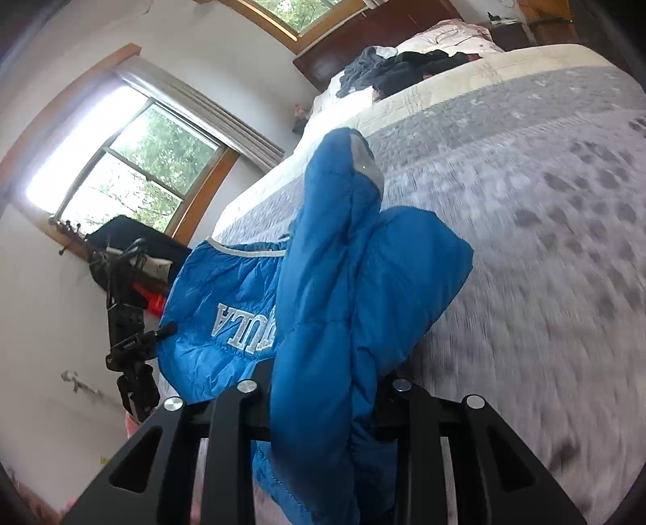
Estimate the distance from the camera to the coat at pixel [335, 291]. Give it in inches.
3.5

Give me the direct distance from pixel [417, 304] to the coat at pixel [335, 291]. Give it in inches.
1.3

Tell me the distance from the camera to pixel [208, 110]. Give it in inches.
65.8

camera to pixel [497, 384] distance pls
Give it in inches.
5.2

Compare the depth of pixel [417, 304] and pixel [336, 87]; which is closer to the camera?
pixel [417, 304]

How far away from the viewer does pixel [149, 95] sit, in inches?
54.1

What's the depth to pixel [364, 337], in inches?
3.3

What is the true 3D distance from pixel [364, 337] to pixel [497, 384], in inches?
5.2

